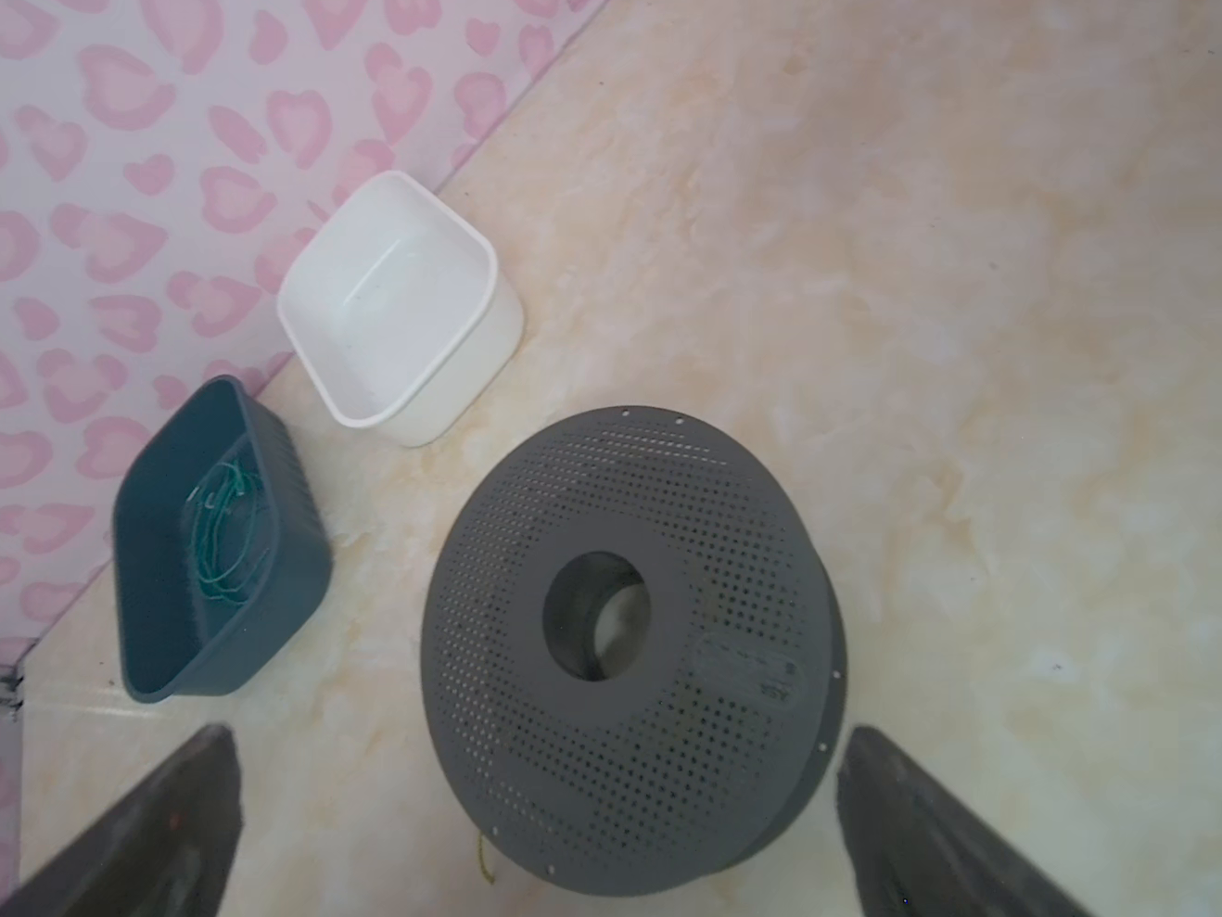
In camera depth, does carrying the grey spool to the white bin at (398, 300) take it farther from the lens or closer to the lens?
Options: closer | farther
farther
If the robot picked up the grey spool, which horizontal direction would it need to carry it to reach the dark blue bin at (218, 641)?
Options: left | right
left
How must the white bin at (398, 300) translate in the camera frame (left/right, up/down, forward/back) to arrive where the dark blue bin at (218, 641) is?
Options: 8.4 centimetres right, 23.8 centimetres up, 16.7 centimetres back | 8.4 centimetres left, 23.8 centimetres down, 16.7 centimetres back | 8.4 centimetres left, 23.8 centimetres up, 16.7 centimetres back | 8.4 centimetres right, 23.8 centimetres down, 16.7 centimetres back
8.4 centimetres left, 23.8 centimetres down, 16.7 centimetres back
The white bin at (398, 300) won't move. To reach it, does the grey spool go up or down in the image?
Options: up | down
up
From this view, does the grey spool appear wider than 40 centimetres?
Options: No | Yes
No
